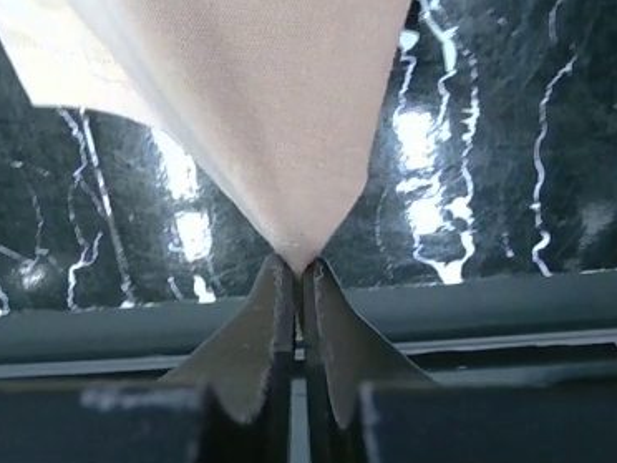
what depth is the point at (571, 165) at approximately 243 millimeters
Camera distance of the point at (87, 45)? approximately 233 millimeters
Tell me the distance from the viewpoint to the point at (408, 83). approximately 234 millimeters
I'd like the distance from the camera to the point at (390, 258). approximately 268 millimeters
How far off is the point at (95, 190) from whoever took this picture? approximately 265 millimeters
Can you tell how far the point at (146, 269) is from the camera? approximately 281 millimeters
